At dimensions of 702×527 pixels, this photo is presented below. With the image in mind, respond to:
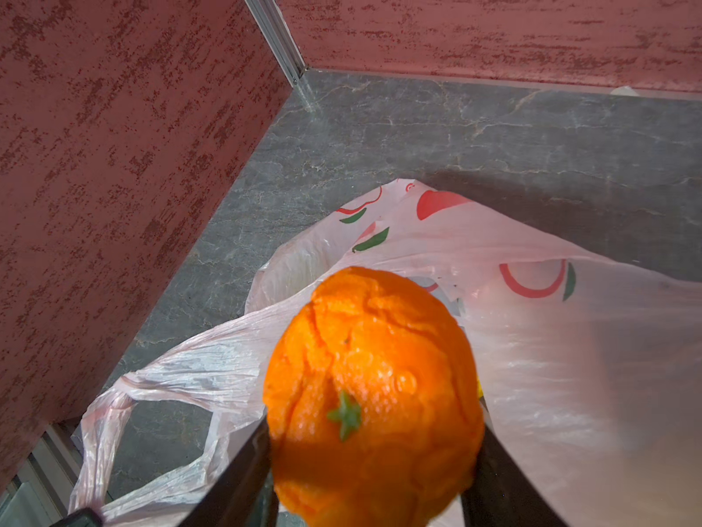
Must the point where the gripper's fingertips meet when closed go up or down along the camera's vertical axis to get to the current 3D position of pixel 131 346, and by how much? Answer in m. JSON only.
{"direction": "down", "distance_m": 0.072}

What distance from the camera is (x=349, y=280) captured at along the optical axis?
0.086 metres

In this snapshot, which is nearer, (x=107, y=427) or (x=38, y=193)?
(x=107, y=427)

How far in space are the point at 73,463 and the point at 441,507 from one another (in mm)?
593

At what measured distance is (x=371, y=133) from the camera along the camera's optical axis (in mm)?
481

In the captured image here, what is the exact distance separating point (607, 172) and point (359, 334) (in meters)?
0.410

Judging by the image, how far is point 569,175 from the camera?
0.345 meters

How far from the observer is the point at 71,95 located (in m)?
0.388

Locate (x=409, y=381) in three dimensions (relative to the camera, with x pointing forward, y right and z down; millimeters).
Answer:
(69, 14, 26)

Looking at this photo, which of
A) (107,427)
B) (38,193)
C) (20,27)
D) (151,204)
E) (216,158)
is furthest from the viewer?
(216,158)

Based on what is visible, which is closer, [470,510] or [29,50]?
[470,510]

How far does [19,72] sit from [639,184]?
706mm

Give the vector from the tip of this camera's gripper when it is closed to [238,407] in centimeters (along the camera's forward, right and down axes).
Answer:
(10.3, -7.6, 3.9)

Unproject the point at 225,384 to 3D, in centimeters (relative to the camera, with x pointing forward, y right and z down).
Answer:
(19.4, -7.9, 7.1)

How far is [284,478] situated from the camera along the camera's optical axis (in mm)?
76

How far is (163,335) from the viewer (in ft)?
1.550

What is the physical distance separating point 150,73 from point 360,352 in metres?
0.553

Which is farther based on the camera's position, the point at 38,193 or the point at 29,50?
the point at 38,193

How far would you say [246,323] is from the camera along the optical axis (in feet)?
0.642

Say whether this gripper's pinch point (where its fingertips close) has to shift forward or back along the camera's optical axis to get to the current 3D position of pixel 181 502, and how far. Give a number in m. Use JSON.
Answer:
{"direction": "forward", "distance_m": 0.109}

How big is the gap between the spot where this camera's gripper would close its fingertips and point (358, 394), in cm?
2.9

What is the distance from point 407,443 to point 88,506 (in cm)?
23.2

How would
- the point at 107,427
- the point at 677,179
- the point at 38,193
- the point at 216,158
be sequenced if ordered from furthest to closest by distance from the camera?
the point at 216,158 → the point at 38,193 → the point at 677,179 → the point at 107,427

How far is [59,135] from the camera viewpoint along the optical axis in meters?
0.390

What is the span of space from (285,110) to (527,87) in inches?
16.45

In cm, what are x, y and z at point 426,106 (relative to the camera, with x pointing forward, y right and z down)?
(46.1, 12.1, -23.4)

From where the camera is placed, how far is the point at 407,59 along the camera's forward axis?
502 millimetres
